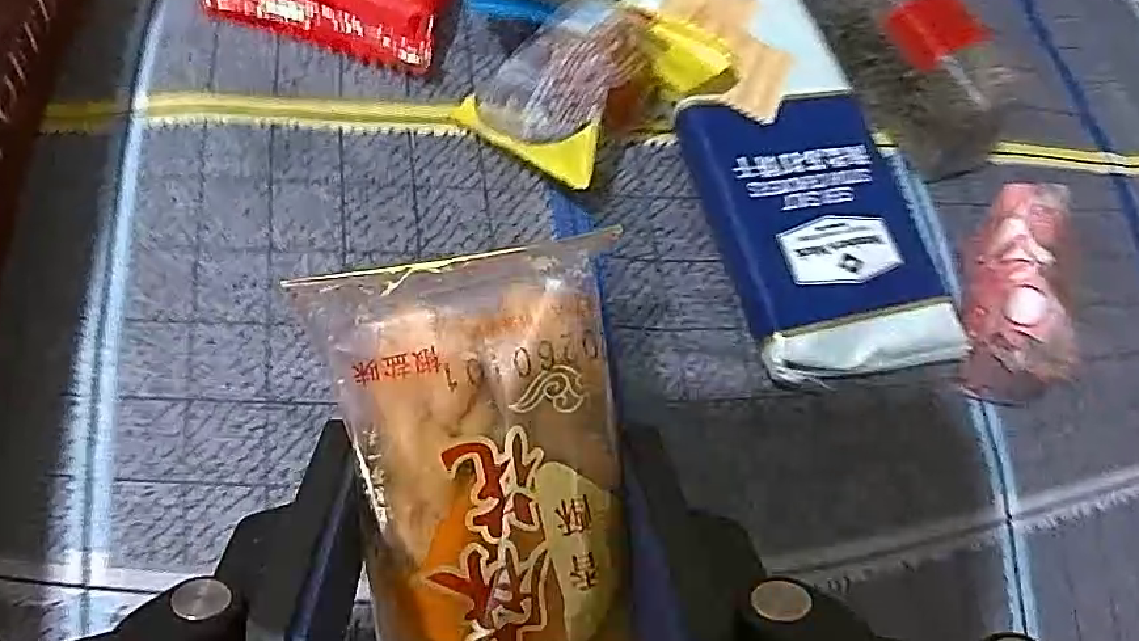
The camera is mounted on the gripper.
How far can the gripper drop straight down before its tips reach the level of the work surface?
1.0 inches
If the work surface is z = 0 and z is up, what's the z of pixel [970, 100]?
1.3 inches
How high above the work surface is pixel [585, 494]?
2.0 inches
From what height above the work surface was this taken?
6.1 inches
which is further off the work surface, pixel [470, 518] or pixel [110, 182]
Pixel [470, 518]
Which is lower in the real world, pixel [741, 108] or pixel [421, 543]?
Pixel [741, 108]
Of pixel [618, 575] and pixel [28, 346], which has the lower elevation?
Pixel [28, 346]
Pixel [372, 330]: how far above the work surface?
2.1 inches
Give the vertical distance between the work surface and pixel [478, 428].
2.1 inches
